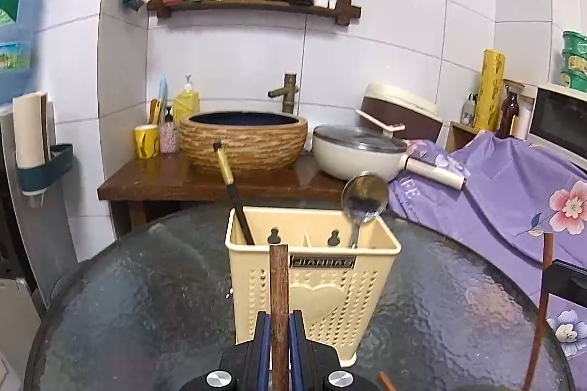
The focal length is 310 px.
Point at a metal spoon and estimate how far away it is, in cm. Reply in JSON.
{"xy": [364, 198], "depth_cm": 27.6}
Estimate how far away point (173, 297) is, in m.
0.40
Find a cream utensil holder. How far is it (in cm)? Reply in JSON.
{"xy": [336, 284], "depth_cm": 25.4}
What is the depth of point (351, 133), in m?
0.86
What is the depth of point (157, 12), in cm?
83.6
